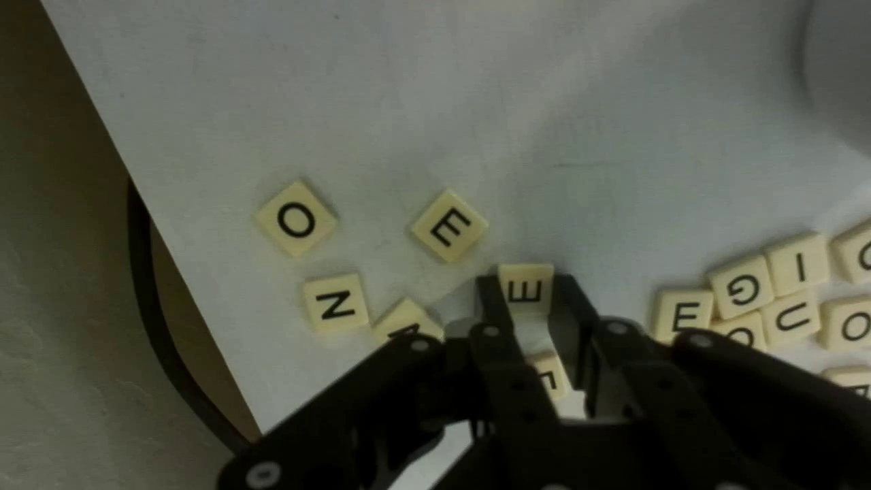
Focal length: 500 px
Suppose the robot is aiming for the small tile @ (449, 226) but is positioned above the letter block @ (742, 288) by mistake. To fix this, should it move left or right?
Left.

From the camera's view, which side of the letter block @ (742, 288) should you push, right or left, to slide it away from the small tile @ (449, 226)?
Left.

